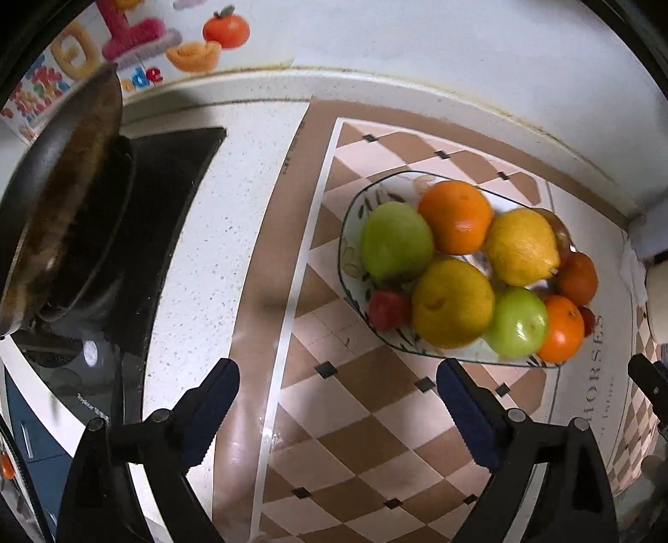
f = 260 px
| pixel [337, 392] farther than pixel [424, 291] by (mm) | 33 |
| viewer distance to pixel [353, 79] (mm) | 247 |
| depth of pixel [429, 488] (mm) | 165 |
